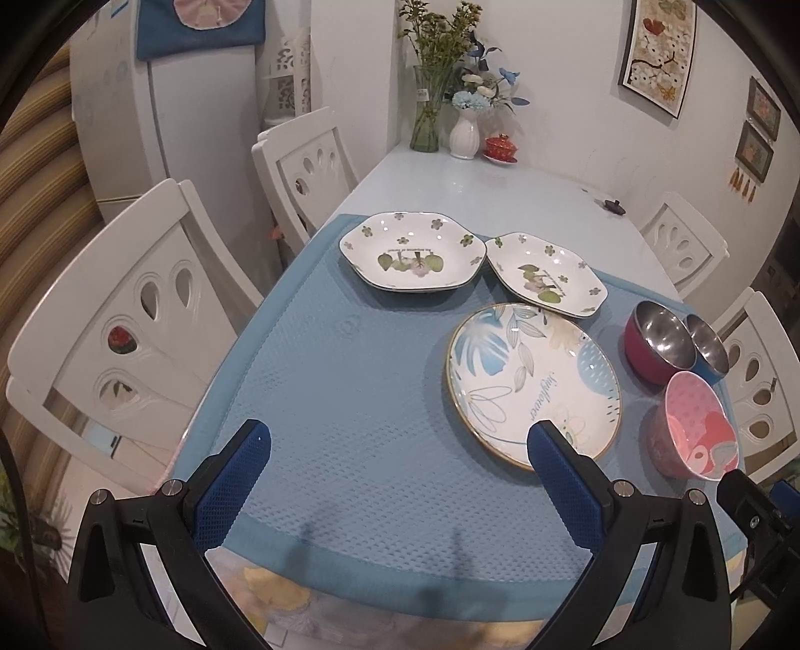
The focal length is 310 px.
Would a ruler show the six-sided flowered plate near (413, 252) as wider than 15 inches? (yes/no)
No.

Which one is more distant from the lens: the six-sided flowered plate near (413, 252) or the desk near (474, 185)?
The desk.

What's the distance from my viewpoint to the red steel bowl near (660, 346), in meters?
0.308 meters.

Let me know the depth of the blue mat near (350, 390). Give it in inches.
11.3 inches.

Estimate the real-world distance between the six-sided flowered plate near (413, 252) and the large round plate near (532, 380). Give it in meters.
0.241 meters.

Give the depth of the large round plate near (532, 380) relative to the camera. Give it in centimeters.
29.9 centimeters.

